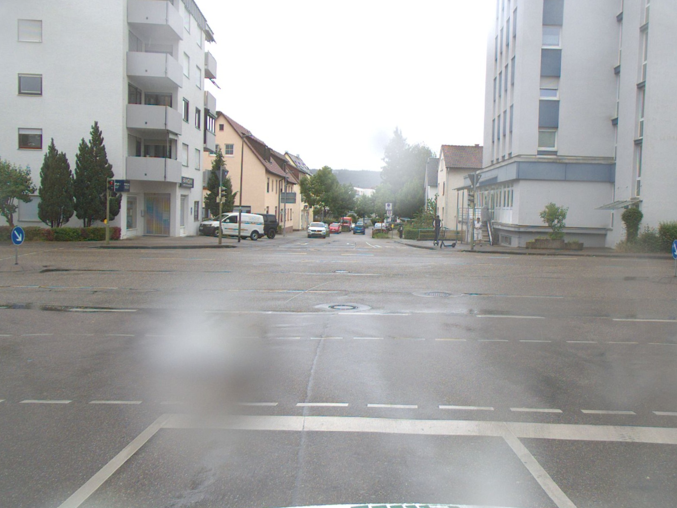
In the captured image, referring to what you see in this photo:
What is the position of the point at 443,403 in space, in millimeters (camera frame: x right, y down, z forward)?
(1071, 1446, 6965)

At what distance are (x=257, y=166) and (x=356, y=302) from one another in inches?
2105

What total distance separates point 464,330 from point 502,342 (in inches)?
74.9

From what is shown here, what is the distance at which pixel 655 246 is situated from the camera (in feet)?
106

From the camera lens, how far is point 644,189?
111 feet

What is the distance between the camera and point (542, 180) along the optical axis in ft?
129

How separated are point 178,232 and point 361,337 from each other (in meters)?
33.1

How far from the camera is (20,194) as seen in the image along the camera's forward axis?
114ft

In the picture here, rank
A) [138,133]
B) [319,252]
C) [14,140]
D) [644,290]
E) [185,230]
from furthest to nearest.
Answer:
1. [185,230]
2. [138,133]
3. [14,140]
4. [319,252]
5. [644,290]

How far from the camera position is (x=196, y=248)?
117ft

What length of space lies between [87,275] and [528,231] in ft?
84.2

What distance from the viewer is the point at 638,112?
35.2 m

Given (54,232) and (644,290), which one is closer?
(644,290)

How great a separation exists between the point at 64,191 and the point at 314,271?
57.3 ft

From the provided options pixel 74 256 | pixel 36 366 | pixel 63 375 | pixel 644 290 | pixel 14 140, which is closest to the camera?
pixel 63 375

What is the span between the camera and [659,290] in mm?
19368

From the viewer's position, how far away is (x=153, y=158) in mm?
42847

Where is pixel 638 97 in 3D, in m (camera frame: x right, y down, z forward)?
(15.64, -7.76, 35.15)

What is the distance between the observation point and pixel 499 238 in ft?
152

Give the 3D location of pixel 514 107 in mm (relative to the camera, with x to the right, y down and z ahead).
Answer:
(10603, -8442, 40983)

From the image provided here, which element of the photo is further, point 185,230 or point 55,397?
point 185,230

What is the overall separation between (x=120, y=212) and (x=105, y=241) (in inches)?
79.1

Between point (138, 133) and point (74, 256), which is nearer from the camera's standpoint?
point (74, 256)
